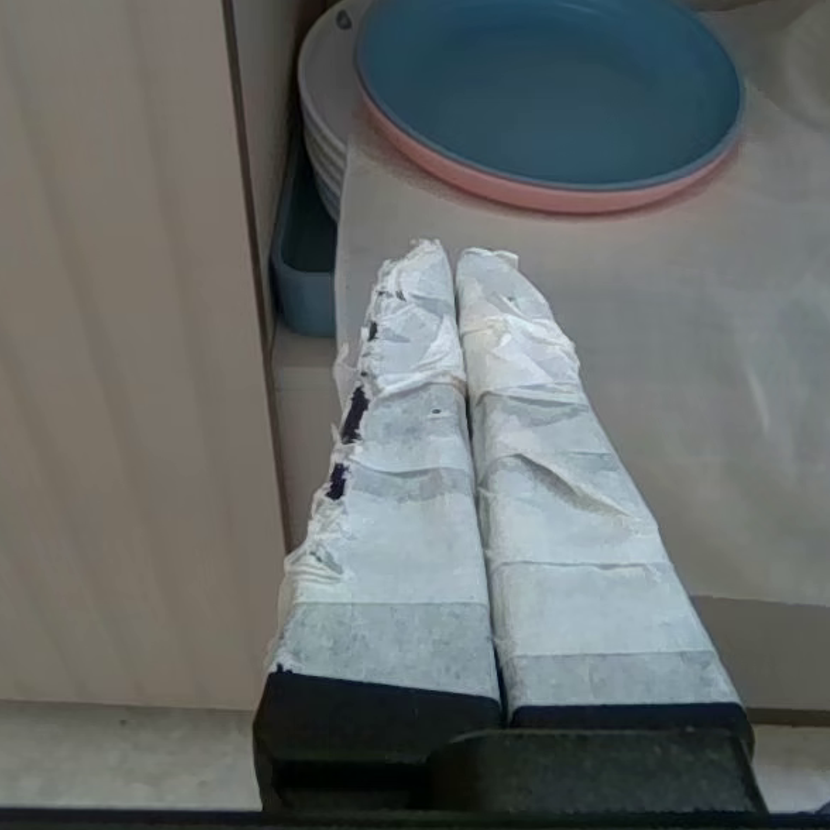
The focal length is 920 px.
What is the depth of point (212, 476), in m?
0.443
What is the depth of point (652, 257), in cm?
40.0
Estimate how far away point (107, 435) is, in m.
0.425
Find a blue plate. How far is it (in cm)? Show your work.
Position in the image: (552, 75)
Endpoints: (363, 26), (738, 120)
Size in the image = sqrt((738 - 363)**2 + (120 - 26)**2) = 387 px
True size ~ 18.8 cm
Depth = focal length * true size / size in the image = 920 * 18.8 / 387 = 44.7 cm
